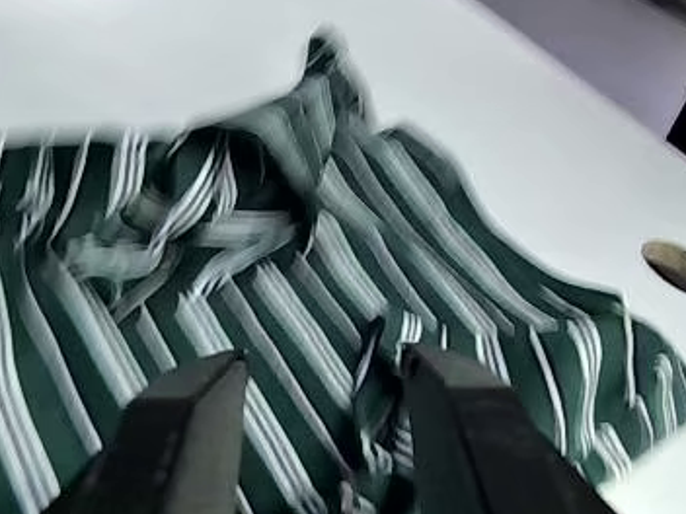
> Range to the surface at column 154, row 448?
Approx. 7 centimetres
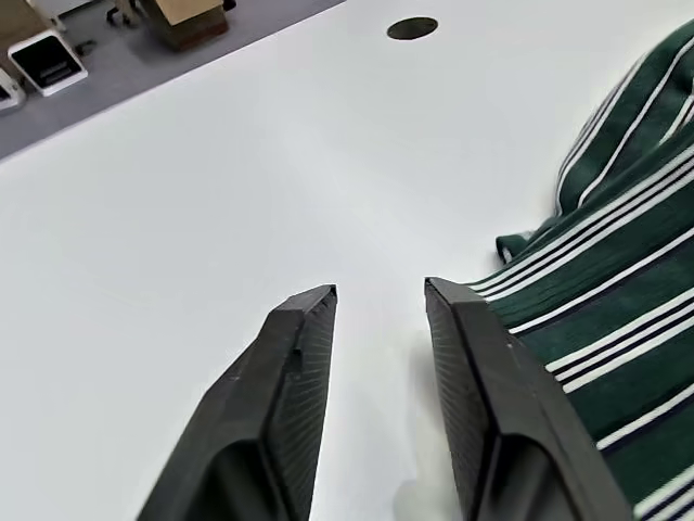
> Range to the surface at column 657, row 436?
Approx. 11 centimetres
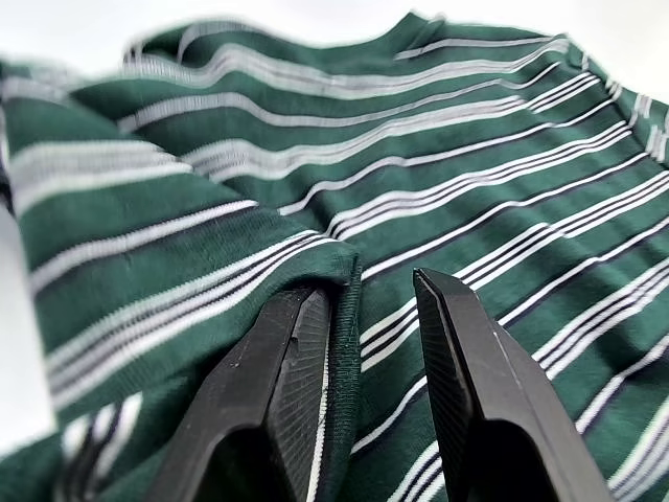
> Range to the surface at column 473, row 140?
Approx. 18 centimetres
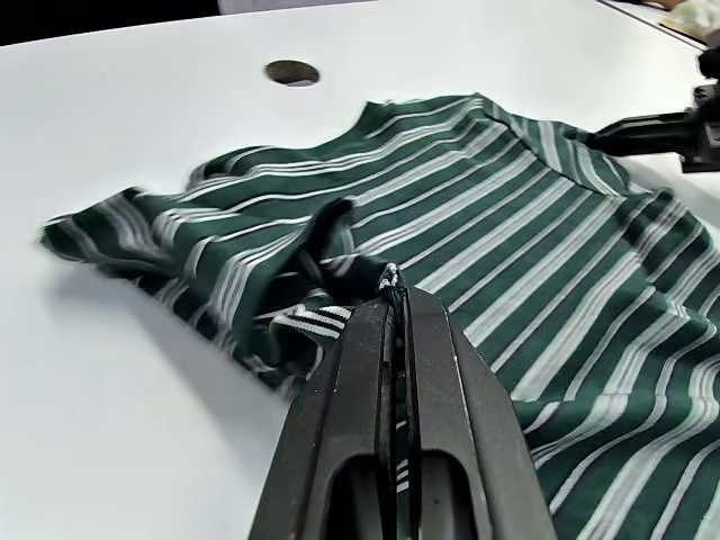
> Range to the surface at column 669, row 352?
Approx. 19 centimetres
